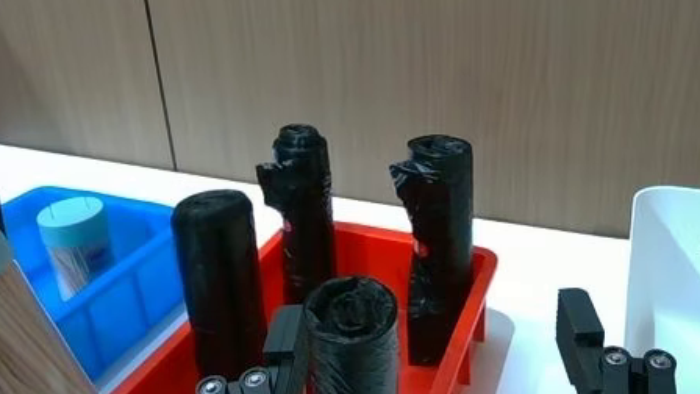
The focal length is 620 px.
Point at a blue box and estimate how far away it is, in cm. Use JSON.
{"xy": [102, 321], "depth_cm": 43.6}
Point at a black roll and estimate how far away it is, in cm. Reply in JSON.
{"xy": [213, 222], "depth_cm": 33.4}
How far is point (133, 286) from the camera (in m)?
0.463
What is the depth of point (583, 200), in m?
0.609
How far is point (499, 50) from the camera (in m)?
0.580
